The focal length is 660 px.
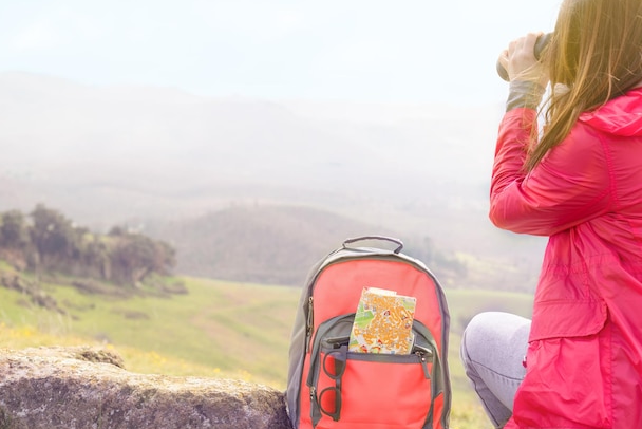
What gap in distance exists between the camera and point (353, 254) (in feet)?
10.3

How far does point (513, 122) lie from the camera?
2563mm

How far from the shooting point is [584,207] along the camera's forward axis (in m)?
2.29

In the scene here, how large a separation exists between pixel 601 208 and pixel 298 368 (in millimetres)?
1560

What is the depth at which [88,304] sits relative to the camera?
2008 inches

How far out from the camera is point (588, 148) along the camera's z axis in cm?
220

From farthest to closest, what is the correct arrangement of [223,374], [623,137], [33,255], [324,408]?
[33,255] → [223,374] → [324,408] → [623,137]

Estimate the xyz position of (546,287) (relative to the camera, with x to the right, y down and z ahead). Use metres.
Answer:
(0.84, 0.27, 2.47)

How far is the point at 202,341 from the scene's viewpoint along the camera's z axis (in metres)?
47.5

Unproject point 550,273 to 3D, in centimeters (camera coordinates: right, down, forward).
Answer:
(86, 22, 248)

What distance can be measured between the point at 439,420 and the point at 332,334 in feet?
2.19

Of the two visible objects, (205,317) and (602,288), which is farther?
(205,317)

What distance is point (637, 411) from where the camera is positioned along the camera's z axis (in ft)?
7.33

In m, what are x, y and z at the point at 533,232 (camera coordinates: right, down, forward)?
(0.82, 0.07, 2.53)

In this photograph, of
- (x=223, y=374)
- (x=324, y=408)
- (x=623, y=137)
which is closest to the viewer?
(x=623, y=137)

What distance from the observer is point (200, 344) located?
46545 mm

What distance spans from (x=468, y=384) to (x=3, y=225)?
55.6 metres

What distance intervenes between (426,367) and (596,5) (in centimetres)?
166

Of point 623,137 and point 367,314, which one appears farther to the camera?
point 367,314

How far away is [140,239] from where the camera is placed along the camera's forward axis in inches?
2398

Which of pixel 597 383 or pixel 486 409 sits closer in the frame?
pixel 597 383

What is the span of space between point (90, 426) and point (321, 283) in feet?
4.44

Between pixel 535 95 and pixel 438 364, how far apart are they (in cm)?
130
